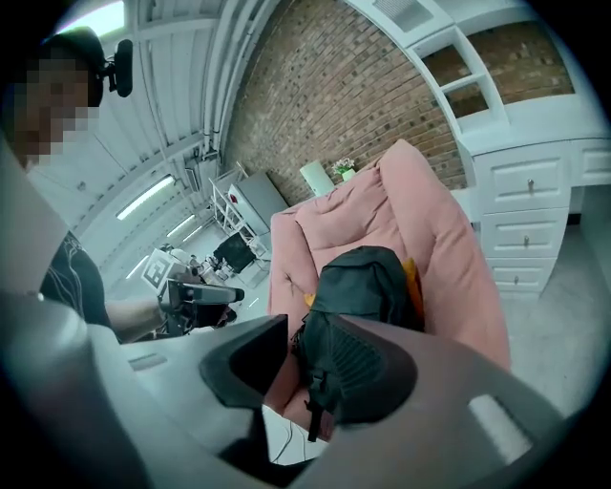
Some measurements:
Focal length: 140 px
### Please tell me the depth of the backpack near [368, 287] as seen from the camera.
10.6 in

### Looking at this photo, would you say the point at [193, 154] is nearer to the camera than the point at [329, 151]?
no

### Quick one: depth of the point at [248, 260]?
102.5 in

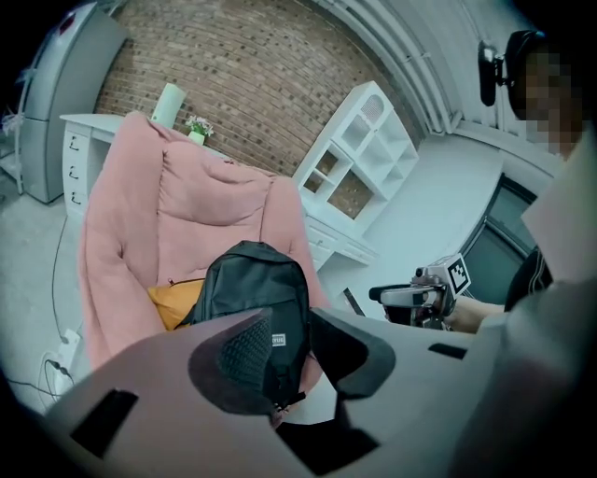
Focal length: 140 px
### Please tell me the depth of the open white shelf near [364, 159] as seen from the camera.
44.6 in

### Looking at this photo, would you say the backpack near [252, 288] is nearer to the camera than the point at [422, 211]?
yes

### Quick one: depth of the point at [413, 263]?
48.2 in

